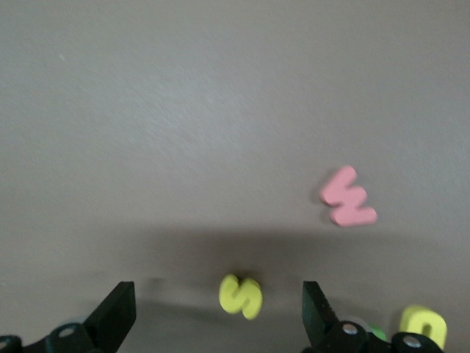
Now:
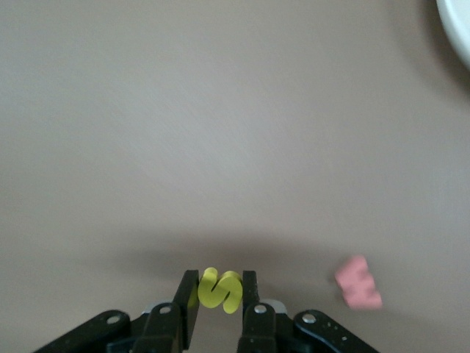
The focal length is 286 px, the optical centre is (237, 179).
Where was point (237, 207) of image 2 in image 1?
[196, 121]
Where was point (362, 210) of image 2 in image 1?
[345, 113]
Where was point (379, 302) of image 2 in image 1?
[373, 215]
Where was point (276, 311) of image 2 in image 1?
on the gripper
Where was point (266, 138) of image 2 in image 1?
[224, 36]
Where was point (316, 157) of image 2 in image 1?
[286, 53]
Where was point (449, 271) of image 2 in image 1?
[452, 176]
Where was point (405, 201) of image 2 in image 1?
[395, 98]
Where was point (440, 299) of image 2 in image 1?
[445, 210]
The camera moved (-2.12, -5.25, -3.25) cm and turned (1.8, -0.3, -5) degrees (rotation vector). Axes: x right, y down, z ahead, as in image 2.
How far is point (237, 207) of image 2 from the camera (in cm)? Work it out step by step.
Same point in image 1: (196, 121)
Lens distortion: small
Corrected for the turn = (196, 121) rotated by (-1.8, 0.3, 5) degrees = (203, 127)
Disparity in y = 127 - 207 = -80 px
Pixels from centre = 127 - 179 = -52 px
Depth = (focal length * move down - pixels from centre * move ahead) / disparity = (286 * (-5.25) - (-52) * (-3.25)) / (-80) = (-1501.5 - 169) / (-80) = -1670.5 / (-80) = 20.9 cm
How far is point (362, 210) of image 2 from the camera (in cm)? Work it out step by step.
Same point in image 1: (345, 113)
Lens distortion: small
Corrected for the turn = (345, 113) rotated by (-1.8, 0.3, 5) degrees = (351, 132)
Disparity in y = 132 - 210 = -78 px
Pixels from centre = 132 - 179 = -47 px
Depth = (focal length * move down - pixels from centre * move ahead) / disparity = (286 * (-5.25) - (-47) * (-3.25)) / (-78) = (-1501.5 - 152.75) / (-78) = -1654.25 / (-78) = 21.2 cm
